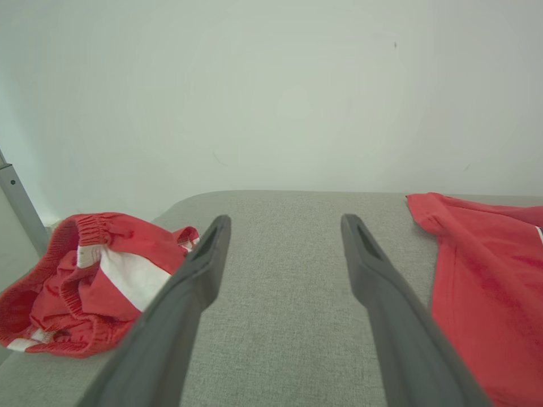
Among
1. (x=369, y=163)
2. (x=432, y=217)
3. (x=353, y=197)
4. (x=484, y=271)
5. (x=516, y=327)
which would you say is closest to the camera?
(x=516, y=327)

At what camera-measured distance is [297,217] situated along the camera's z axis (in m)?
0.412

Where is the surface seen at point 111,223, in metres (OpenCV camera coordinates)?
(-0.147, 0.018, 0.253)

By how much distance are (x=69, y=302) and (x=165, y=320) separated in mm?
248

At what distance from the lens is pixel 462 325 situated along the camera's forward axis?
0.223 meters

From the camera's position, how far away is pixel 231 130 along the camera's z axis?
668mm

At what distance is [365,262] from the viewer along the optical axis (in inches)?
3.36

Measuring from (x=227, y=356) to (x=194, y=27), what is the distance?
0.635 m

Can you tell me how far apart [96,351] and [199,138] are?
1.775 feet

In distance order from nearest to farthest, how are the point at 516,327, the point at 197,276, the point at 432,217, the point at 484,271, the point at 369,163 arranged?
the point at 197,276
the point at 516,327
the point at 484,271
the point at 432,217
the point at 369,163

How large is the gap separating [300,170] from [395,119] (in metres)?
0.237

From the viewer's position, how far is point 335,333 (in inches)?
9.22

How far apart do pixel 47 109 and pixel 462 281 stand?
990 mm

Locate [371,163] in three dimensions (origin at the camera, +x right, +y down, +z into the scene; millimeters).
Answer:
(230, -94, 630)

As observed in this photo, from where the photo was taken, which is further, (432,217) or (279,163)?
(279,163)

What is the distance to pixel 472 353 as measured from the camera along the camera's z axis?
201mm

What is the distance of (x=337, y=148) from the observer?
2.078ft

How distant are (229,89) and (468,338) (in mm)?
615

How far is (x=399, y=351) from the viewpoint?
62mm

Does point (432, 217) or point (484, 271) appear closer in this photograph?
point (484, 271)

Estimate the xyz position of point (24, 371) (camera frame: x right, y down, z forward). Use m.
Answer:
(-0.225, 0.153, 0.237)

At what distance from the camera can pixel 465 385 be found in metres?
0.050

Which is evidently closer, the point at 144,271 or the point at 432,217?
the point at 144,271
